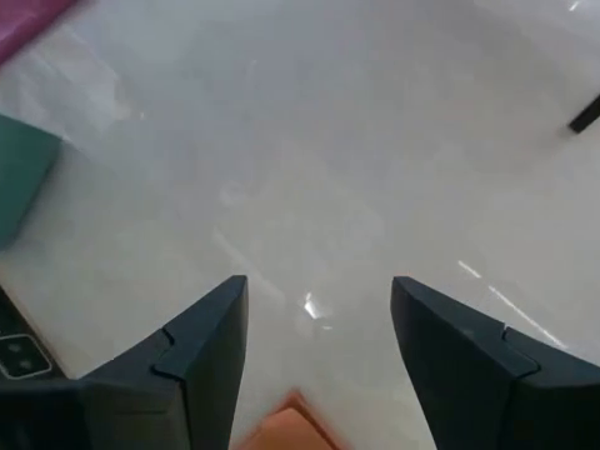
Input: Does the camera see the point at (435, 360) from a shorter distance than the point at (599, 36)?
Output: Yep
Input: What is the distance between the camera and the point at (233, 96)? In mm, please.
Output: 388 millimetres
Input: I'd like the distance from the camera to the point at (171, 220). In mm, please.
Output: 376 millimetres
